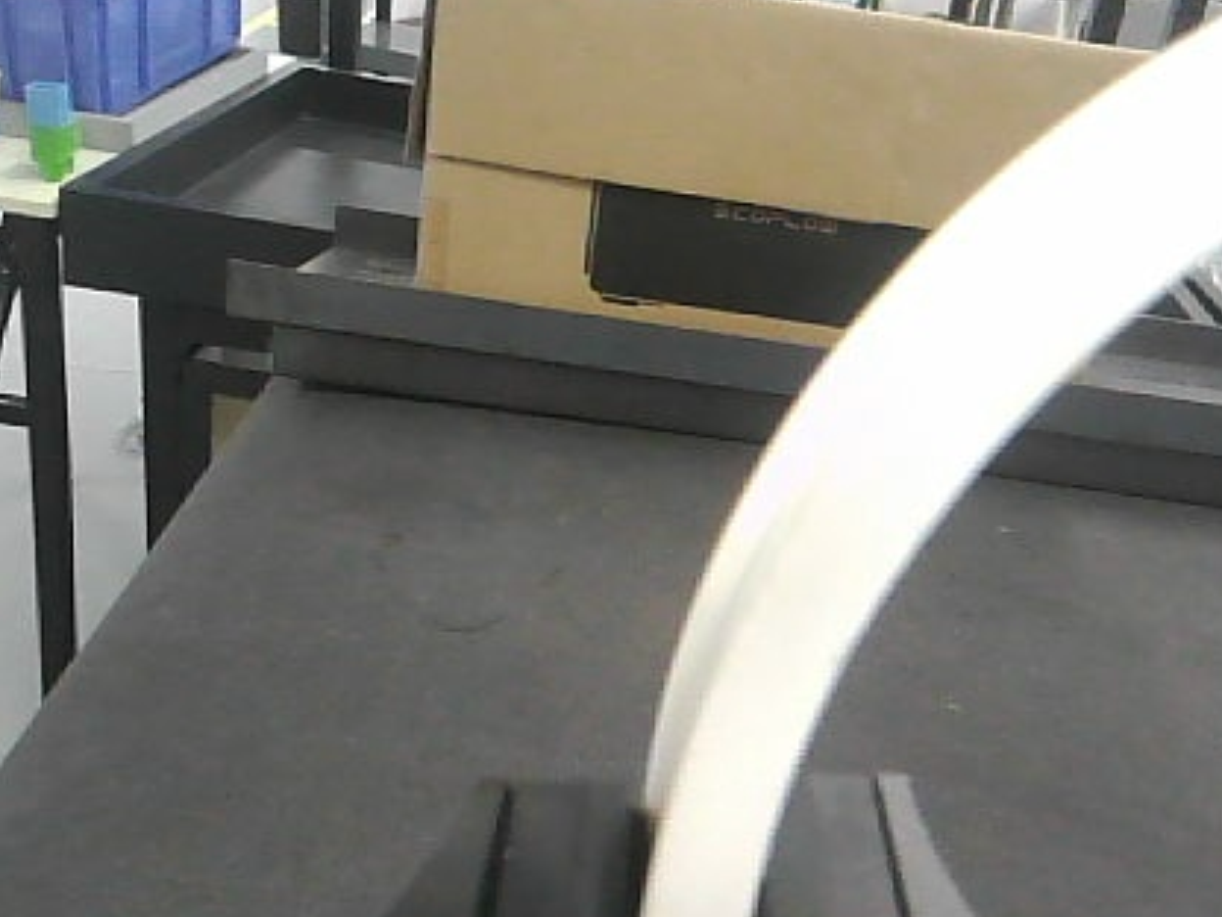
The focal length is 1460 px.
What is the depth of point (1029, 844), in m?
0.66
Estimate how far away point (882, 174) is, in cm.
92.7
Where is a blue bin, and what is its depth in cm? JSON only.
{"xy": [130, 4], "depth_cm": 147.0}
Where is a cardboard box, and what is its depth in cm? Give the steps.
Position in the image: (750, 157)
Opposite edges: (743, 330), (793, 2)
Apparent span = sqrt((793 - 743)^2 + (330 - 2)^2) = 332 px
Real span: about 20.8 cm
Distance from the camera = focal length * real span / apparent span = 1460 * 20.8 / 332 = 91.5 cm
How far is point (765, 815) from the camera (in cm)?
8.8
